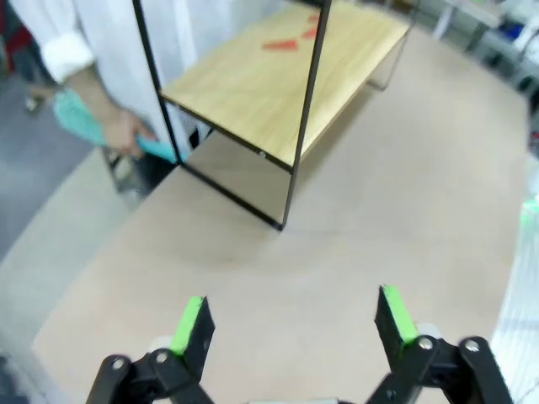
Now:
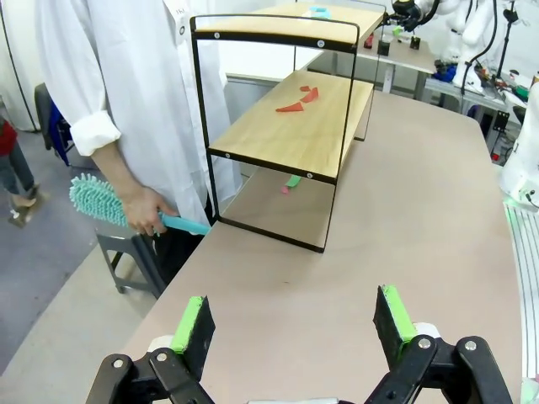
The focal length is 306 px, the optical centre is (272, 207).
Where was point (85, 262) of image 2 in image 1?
[90, 157]
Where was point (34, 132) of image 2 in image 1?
hidden
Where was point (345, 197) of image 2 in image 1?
[334, 162]
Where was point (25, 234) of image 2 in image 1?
[36, 126]
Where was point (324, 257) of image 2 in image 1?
[282, 236]
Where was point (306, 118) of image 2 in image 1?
[295, 63]
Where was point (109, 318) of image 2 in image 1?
[103, 217]
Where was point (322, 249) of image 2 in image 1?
[281, 227]
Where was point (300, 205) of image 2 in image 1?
hidden
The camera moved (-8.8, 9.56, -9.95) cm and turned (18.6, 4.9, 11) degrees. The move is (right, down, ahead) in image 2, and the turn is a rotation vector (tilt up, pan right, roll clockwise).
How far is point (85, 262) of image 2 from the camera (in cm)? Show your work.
In image 1: (90, 157)
Lens distortion: too large to triangulate
Estimated depth ~ 153.0 cm
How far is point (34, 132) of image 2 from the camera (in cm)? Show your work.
In image 1: hidden, so can't triangulate
Estimated depth ~ 261.0 cm
